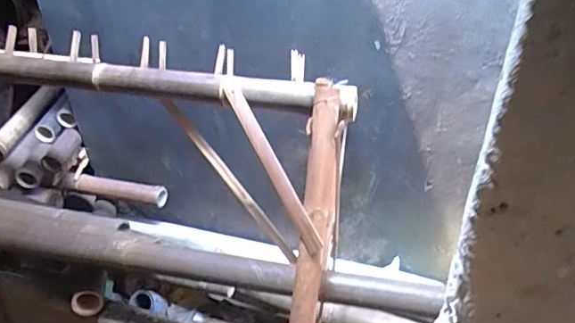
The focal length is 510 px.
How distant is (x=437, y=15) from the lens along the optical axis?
110.5cm

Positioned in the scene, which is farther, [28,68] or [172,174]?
[172,174]

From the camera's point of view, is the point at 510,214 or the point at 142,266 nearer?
the point at 510,214

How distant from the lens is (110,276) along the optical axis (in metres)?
1.985

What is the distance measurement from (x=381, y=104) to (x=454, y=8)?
28.9 cm

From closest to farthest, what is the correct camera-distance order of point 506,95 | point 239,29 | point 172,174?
point 506,95, point 239,29, point 172,174

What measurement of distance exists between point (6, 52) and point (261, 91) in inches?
26.29

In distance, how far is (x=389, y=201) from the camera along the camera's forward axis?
1482mm

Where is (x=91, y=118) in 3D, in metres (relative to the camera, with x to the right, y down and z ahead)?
(-0.673, -0.149, 1.734)

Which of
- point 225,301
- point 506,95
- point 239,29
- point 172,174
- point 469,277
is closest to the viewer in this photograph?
point 506,95

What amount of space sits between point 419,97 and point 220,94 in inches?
19.28

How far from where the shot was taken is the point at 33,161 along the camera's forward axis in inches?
66.72

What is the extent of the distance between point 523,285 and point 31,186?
5.257 ft

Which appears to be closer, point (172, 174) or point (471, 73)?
point (471, 73)

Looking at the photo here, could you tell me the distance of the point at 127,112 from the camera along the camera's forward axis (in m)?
1.640

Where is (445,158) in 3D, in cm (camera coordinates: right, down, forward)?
(41.0, -0.8, 132.5)

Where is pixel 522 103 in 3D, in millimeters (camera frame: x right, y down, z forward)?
(208, -52, 450)

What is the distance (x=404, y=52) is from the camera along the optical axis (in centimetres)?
117.8

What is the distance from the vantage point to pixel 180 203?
1792mm

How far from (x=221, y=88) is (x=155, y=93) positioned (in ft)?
0.538

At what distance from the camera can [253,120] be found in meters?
1.071

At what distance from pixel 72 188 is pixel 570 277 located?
162.0 centimetres

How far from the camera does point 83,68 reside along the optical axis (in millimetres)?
1170
